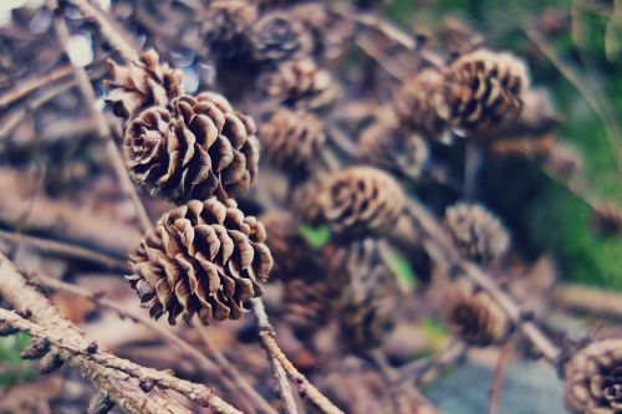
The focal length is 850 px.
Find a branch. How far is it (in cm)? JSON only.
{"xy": [146, 322], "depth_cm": 18.1}
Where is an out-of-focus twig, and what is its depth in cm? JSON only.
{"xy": [105, 131], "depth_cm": 19.7}
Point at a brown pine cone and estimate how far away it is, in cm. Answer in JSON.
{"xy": [200, 262], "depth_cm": 16.4}
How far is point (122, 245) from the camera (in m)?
0.245
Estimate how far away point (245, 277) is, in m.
0.164
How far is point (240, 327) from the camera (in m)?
0.246
